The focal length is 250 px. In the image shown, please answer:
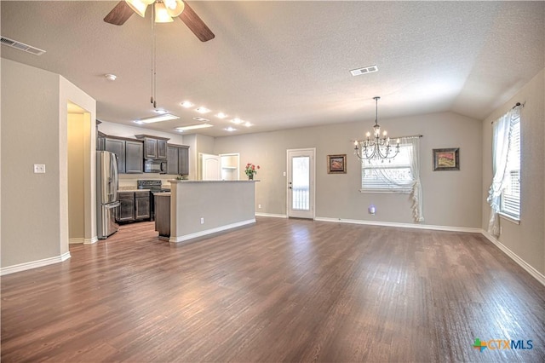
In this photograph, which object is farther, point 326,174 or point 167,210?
point 326,174

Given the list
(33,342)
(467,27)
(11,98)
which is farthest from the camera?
(11,98)

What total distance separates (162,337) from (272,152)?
6.61 meters

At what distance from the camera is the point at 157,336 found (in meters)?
1.88

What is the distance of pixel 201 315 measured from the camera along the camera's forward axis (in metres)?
2.17

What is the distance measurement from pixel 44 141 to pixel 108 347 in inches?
122

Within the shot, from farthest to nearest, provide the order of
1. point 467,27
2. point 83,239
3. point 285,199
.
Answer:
1. point 285,199
2. point 83,239
3. point 467,27

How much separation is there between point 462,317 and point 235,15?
330 centimetres

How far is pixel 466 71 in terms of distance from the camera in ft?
11.4

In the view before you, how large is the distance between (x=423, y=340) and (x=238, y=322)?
1.39 metres

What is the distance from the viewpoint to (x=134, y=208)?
22.1 feet

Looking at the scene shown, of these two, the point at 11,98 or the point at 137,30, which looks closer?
the point at 137,30

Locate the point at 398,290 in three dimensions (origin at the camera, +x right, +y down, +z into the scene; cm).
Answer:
(132, 114, 265)

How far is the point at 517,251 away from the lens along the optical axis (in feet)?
11.8

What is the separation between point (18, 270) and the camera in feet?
10.5

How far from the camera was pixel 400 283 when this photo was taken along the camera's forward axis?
2.85 m

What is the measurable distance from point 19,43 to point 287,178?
20.1ft

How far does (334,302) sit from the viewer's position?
2.40 m

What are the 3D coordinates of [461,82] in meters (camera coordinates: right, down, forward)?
(2.90, -1.52, 3.89)

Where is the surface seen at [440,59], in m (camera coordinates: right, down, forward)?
(2.08, -1.51, 3.14)

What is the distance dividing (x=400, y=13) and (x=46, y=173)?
4.62m

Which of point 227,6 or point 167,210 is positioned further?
point 167,210

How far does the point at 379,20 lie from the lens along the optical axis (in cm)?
239
